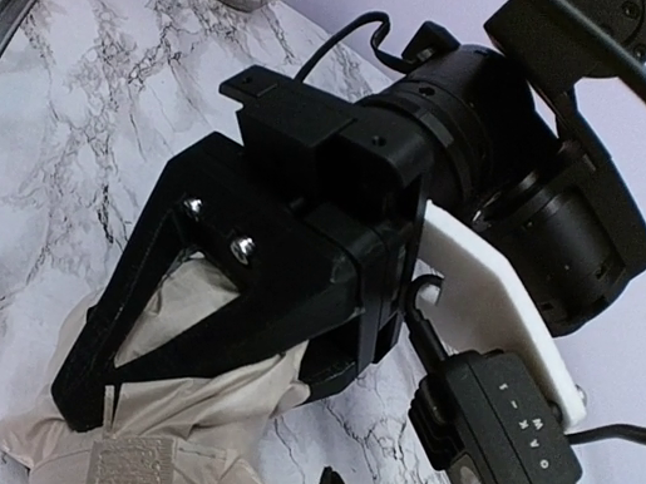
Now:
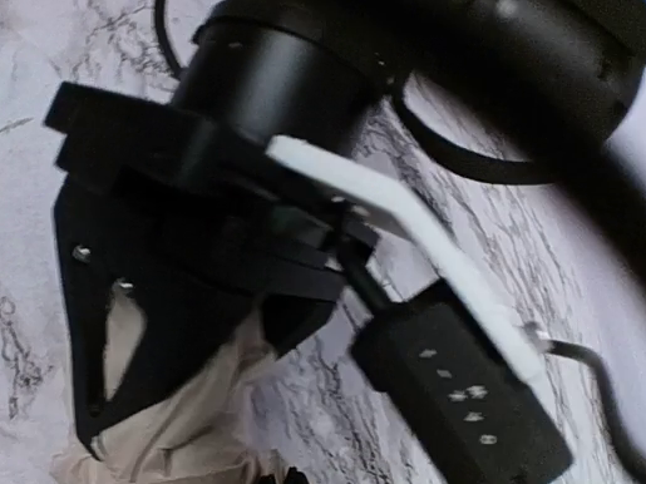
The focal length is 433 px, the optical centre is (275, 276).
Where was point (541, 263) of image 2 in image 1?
hidden
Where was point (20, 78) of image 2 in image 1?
hidden
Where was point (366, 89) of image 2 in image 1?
moved
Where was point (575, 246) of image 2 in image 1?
hidden
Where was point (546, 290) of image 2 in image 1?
hidden
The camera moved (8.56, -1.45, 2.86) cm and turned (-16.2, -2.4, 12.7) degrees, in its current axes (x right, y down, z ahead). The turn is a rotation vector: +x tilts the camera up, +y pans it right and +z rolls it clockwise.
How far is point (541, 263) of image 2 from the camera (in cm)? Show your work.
Same point in image 1: hidden, so can't triangulate
Depth ≈ 41.0 cm
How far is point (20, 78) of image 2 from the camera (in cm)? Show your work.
Same point in image 1: hidden, so can't triangulate
Depth ≈ 18.2 cm
